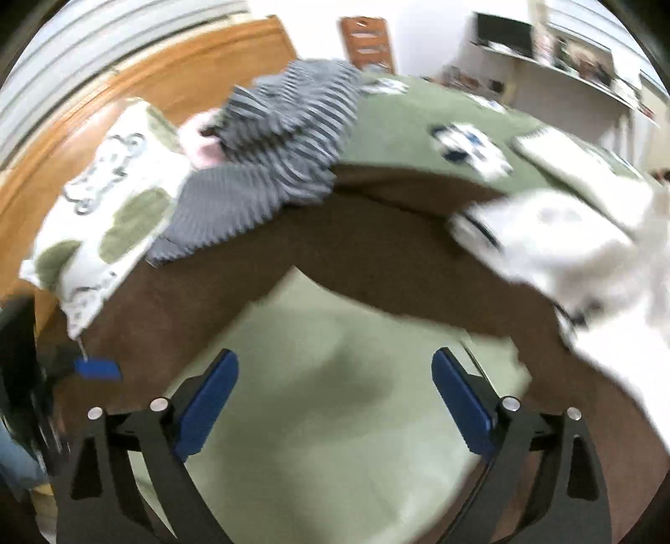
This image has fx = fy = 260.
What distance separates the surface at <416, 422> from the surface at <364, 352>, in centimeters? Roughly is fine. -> 8 cm
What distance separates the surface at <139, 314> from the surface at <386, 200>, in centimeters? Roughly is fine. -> 48 cm
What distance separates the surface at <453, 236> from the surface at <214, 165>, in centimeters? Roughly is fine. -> 44 cm
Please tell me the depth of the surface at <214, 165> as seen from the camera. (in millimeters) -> 421 mm
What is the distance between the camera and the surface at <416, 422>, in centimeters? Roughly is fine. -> 19 cm
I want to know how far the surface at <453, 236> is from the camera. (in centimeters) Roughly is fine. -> 32 cm
